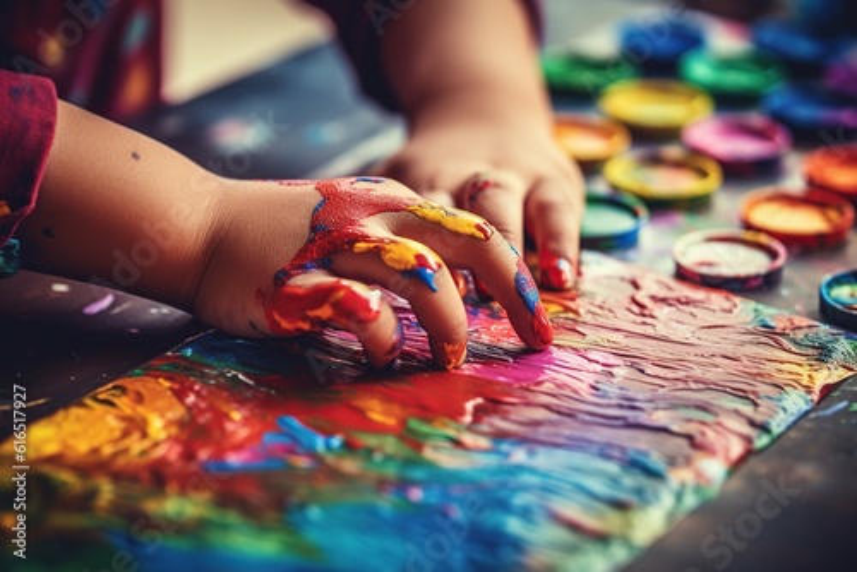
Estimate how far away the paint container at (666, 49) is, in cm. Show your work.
Edge pixels: (620, 40), (703, 40)
Real size ≈ 3.9 cm
Size in pixels = 703 - 620 = 83 px
Focal length ≈ 1300 px
Distance = focal length · real size / size in pixels = 1300 · 3.9 / 83 = 61.1 cm
